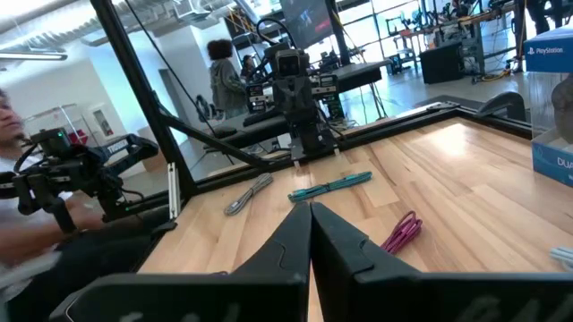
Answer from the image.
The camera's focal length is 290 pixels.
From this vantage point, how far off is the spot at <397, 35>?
About 15.1 ft.
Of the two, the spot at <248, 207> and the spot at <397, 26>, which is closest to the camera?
The spot at <248, 207>.
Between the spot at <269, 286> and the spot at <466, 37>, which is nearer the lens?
The spot at <269, 286>.
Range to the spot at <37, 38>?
About 12.3 ft.
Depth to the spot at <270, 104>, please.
About 2.0 ft.
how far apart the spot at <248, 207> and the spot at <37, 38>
About 15.6 ft.
